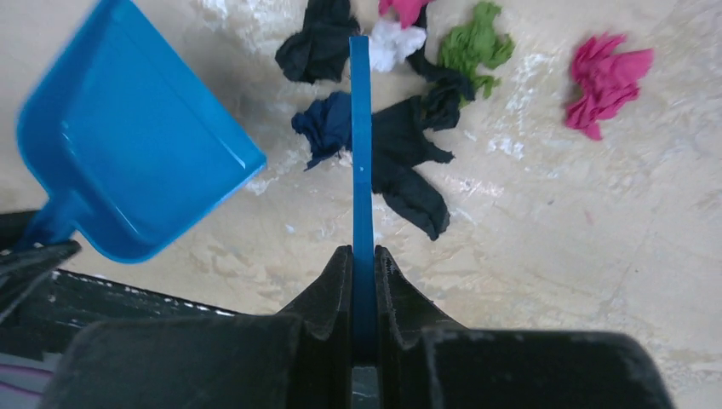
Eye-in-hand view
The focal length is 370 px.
Q1. How far apart are point (220, 278) and point (29, 379) in real space, point to point? Use centimetres. Just the number.
A1. 29

Q2. Could you figure out which of point (147, 78) and point (444, 31) is farther away?
A2. point (444, 31)

Q3. Between point (147, 78) and point (374, 312), what's the distance? Use centimetres. Just the number.
A3. 20

Q4. What distance is point (86, 46) from the camera at? Use centimetres. Just the number.
A4. 20

Q5. How far does the camera sit from point (220, 278)? Use centimetres. Just the number.
A5. 35

Q6. Is point (231, 232) or is point (374, 312) the farther one from the camera?
A6. point (231, 232)

Q7. Say the depth of point (29, 379). Use centimetres. Just the number.
A7. 42

